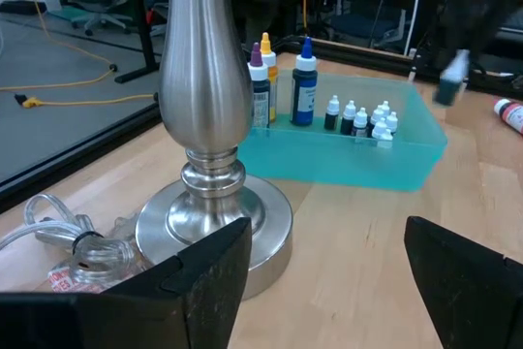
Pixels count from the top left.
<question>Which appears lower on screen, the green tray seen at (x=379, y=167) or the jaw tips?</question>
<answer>the jaw tips</answer>
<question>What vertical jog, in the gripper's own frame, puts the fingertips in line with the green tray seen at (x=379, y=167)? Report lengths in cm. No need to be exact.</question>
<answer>down by 5</answer>
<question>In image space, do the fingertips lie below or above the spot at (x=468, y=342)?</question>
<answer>above</answer>
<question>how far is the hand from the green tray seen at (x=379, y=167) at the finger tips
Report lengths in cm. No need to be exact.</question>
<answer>24</answer>
